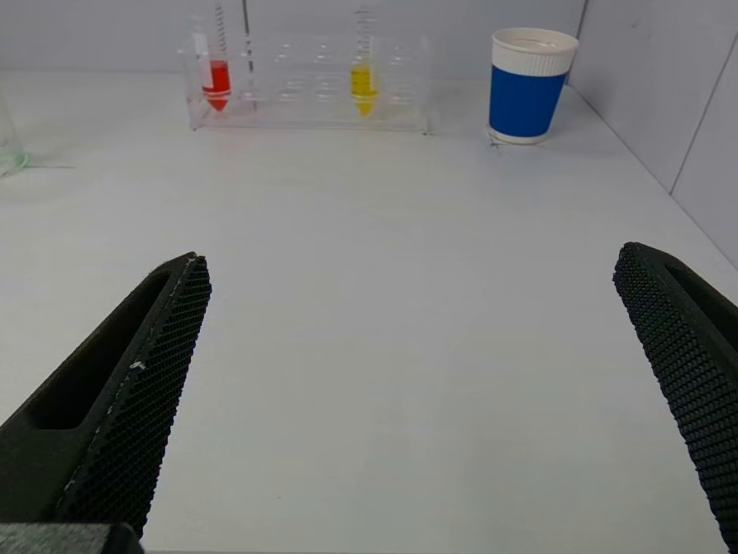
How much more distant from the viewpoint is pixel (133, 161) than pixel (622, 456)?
0.231 metres
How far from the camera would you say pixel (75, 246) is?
0.374 metres
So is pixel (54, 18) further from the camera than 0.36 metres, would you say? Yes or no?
yes
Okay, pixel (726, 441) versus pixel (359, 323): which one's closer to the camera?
pixel (726, 441)
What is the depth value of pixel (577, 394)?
0.278 metres
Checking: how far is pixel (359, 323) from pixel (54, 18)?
0.594 metres
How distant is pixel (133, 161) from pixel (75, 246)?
0.132 metres
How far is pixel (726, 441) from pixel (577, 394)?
0.203 metres
